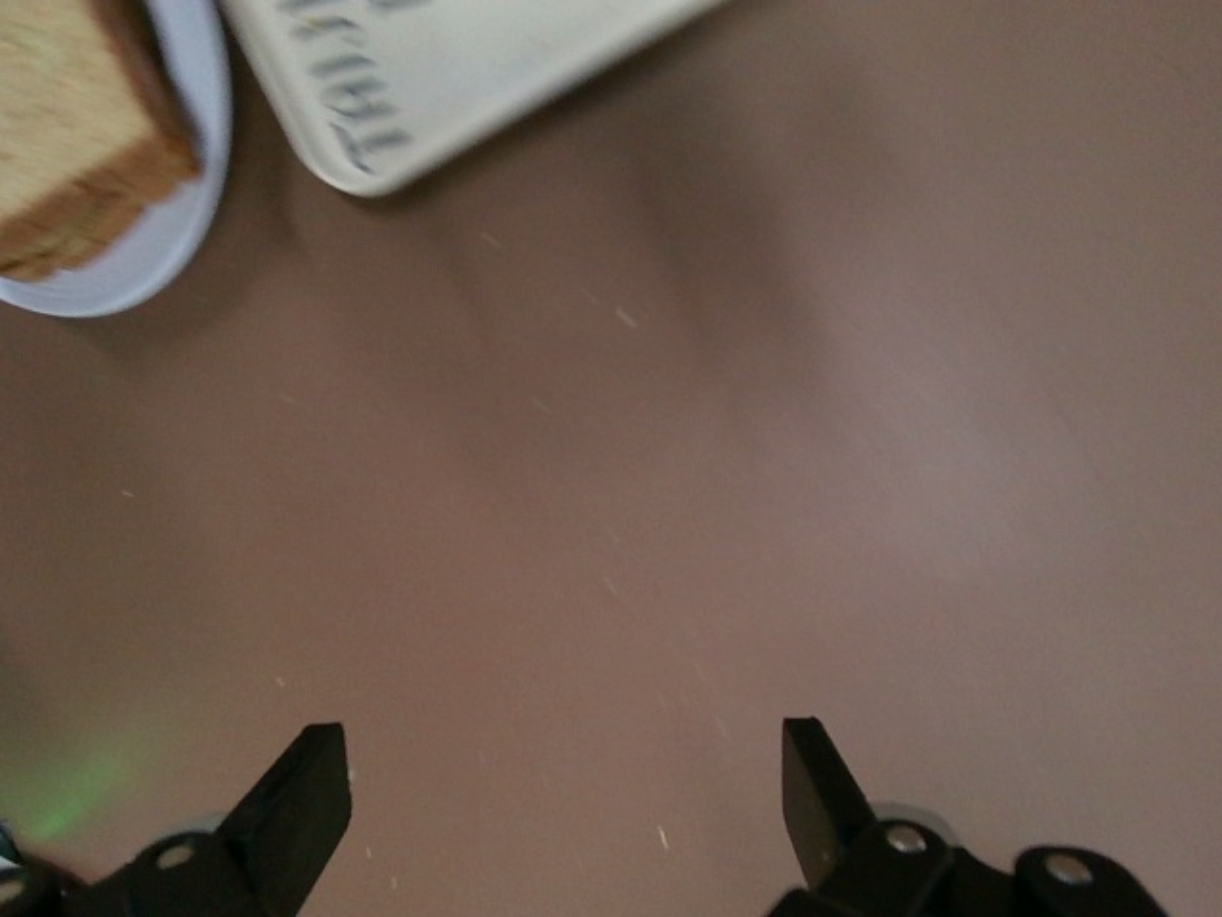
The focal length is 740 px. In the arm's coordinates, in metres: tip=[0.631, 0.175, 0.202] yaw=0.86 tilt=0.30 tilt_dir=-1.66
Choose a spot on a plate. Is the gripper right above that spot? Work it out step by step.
Plate: pixel (134, 279)
Spot straight below the gripper: (692, 467)
Gap right in the image ≈ -0.271 m
Gap up in the image ≈ 0.090 m
Image right, in the arm's axes = (cos(yaw), sin(yaw)) = (cos(0.86), sin(0.86)) = (0.652, 0.758)
Image up, in the arm's axes = (-sin(yaw), cos(yaw)) = (-0.758, 0.652)
Move = gap right × image right + gap up × image up = -0.271 × (0.652, 0.758) + 0.090 × (-0.758, 0.652) = (-0.245, -0.147) m
Goal = tip + move = (0.631, 0.175) + (-0.245, -0.147) = (0.386, 0.028) m
Length of the move = √((-0.245)² + (-0.147)²) = 0.286 m
Lined up (within 0.02 m)? 0.286 ≥ 0.02, so no
